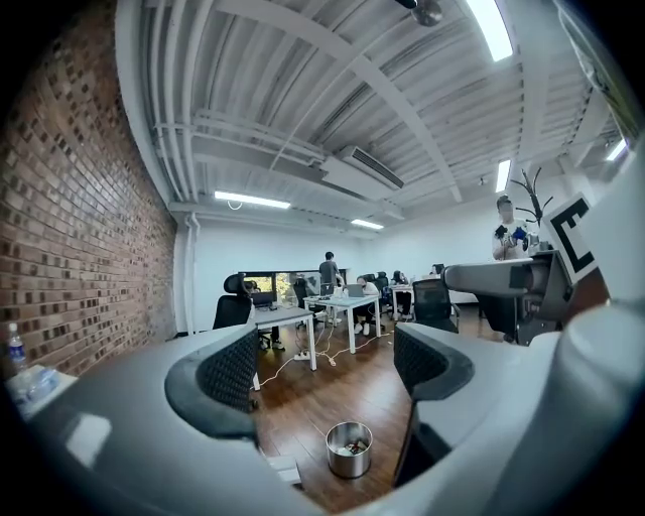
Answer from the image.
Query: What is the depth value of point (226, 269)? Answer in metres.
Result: It's about 2.938m away.
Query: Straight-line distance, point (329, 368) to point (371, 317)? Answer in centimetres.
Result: I'd say 126.9cm.
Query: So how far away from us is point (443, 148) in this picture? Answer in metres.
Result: 1.759m.
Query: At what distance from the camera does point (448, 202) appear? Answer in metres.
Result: Roughly 3.225m from the viewpoint.
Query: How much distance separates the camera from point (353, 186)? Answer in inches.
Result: Somewhere near 96.6in.
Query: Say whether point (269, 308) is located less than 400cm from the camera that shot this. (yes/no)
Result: Yes
